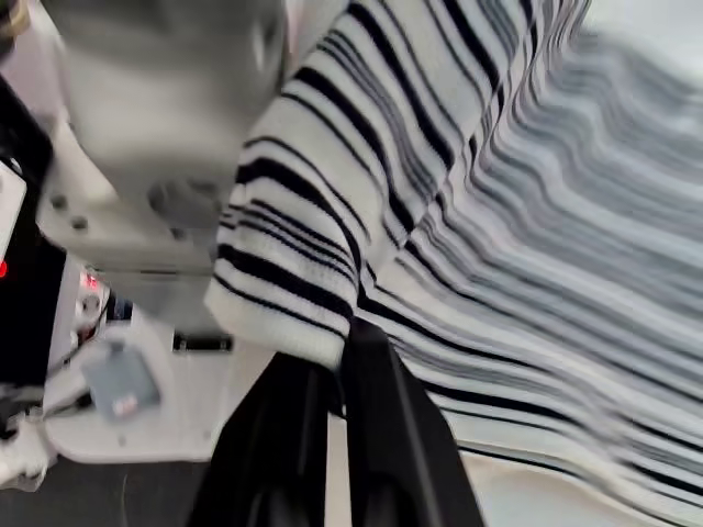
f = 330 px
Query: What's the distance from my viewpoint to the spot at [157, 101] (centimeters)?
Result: 12.7
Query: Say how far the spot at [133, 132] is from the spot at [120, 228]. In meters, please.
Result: 0.079
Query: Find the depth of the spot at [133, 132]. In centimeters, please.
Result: 13.3
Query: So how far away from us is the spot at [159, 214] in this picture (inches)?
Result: 7.0
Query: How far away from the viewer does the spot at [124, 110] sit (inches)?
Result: 5.0
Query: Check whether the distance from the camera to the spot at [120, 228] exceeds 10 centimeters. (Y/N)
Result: Y
